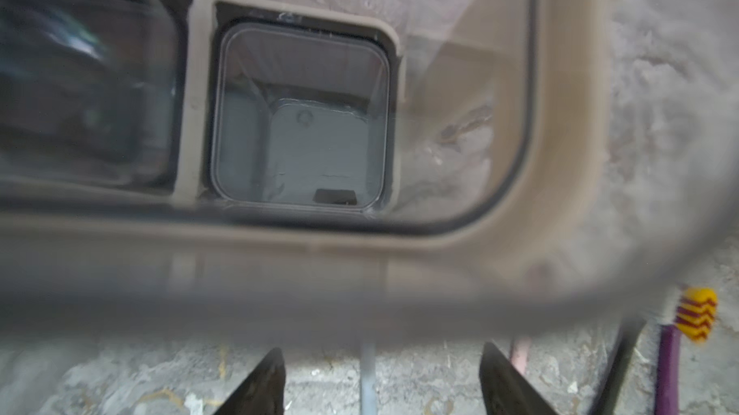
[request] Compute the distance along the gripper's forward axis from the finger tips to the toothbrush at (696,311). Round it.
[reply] approximately 4 centimeters
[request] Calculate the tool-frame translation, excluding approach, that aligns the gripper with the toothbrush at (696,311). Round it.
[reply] 16 centimeters right, then 2 centimeters down
